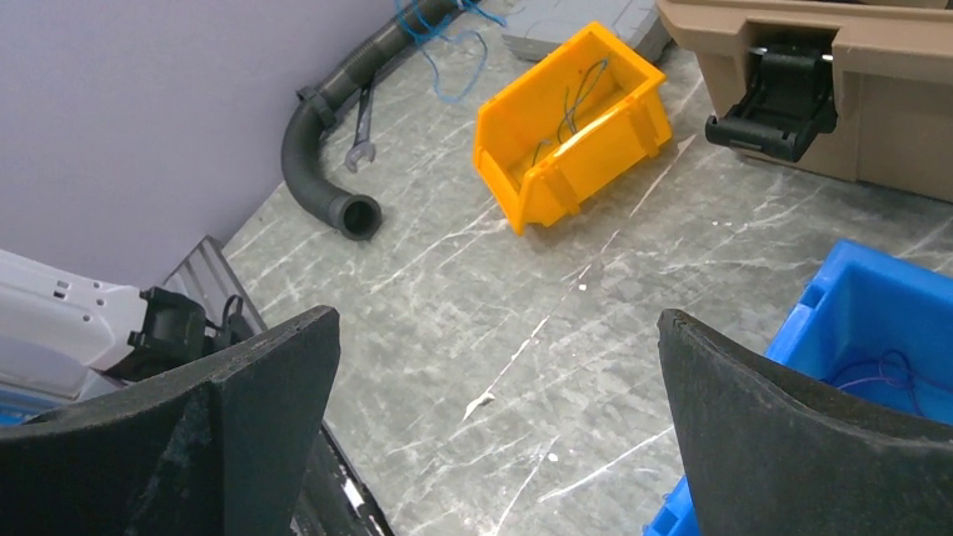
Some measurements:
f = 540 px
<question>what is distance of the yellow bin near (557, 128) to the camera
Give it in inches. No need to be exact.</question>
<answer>It's about 22 in away.</answer>
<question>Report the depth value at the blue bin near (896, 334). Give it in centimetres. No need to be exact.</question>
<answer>Depth: 30 cm.</answer>
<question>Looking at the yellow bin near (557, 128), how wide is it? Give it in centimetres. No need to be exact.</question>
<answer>That'd be about 18 cm.</answer>
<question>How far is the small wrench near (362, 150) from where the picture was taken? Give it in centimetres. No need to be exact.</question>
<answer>Estimated at 73 cm.</answer>
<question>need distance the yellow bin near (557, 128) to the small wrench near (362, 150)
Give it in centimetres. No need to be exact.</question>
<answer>Best guess: 30 cm.</answer>
